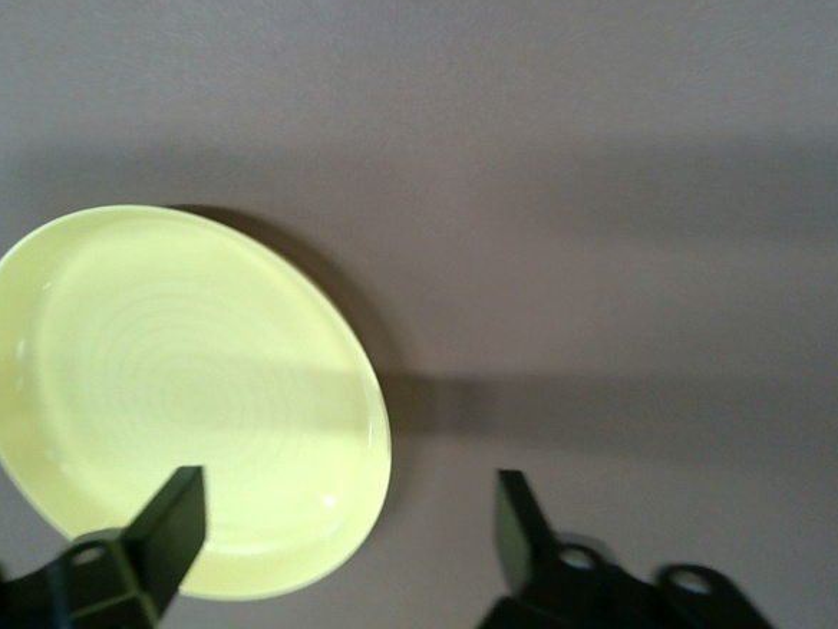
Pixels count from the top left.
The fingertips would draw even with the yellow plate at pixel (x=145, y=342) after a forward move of 74 millimeters.
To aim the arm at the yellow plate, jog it 93 millimeters to the left and 28 millimeters up.
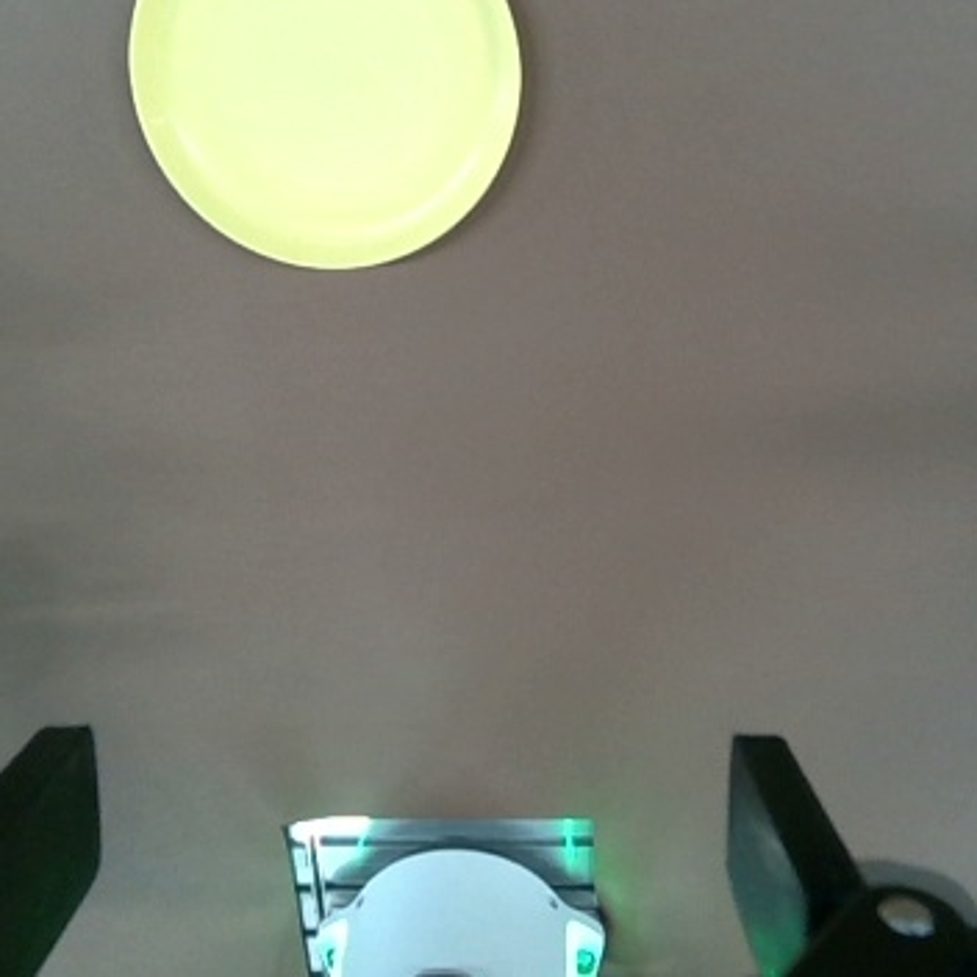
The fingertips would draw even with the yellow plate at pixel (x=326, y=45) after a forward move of 373 millimeters.
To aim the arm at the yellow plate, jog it 67 millimeters to the left and 173 millimeters up.
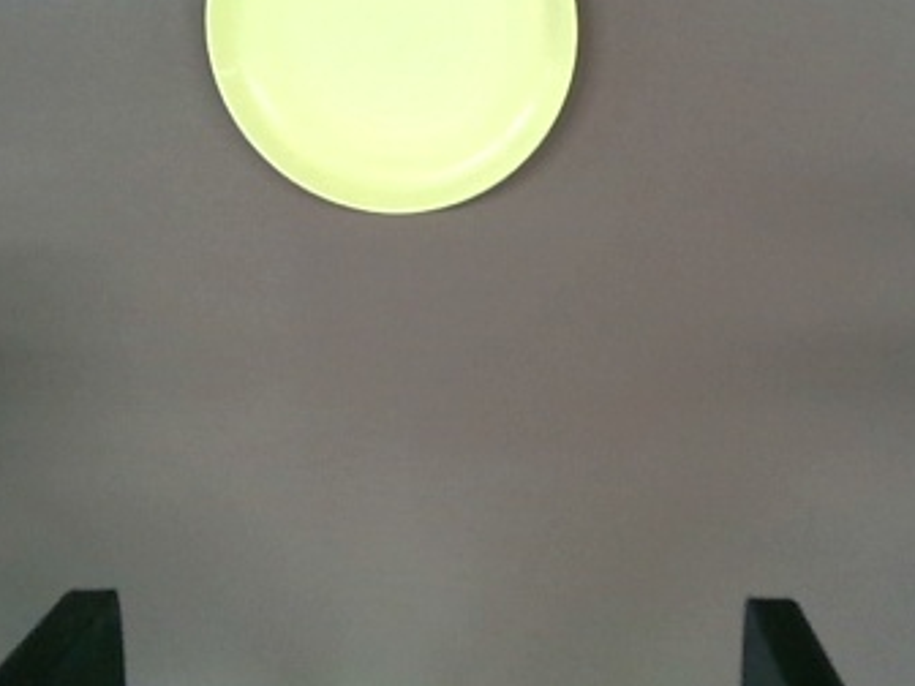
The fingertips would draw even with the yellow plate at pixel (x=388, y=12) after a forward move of 388 millimeters.
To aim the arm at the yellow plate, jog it 49 millimeters to the left and 132 millimeters up.
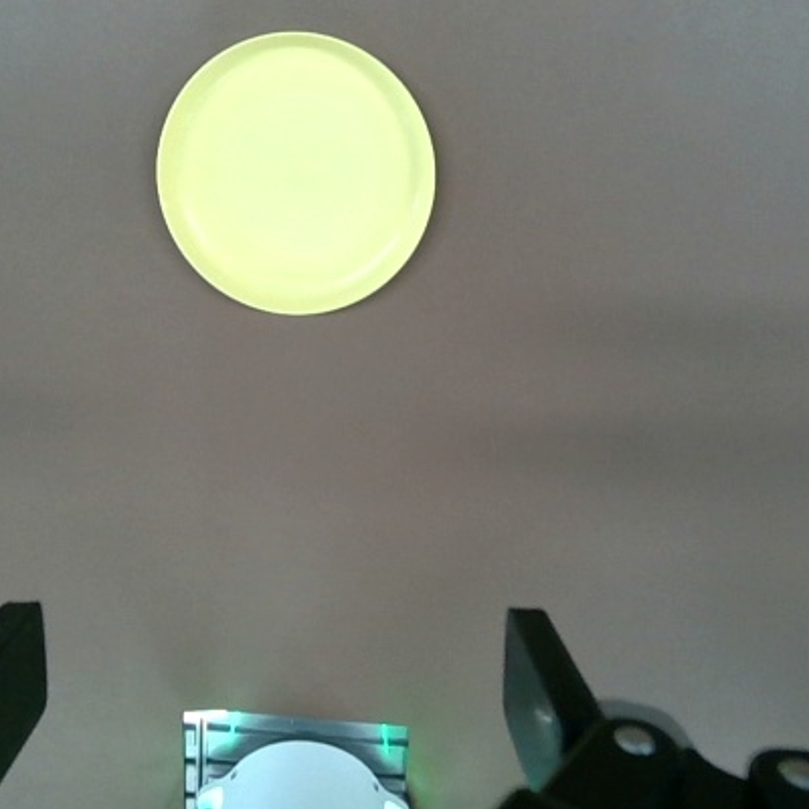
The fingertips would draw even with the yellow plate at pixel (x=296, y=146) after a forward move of 382 millimeters.
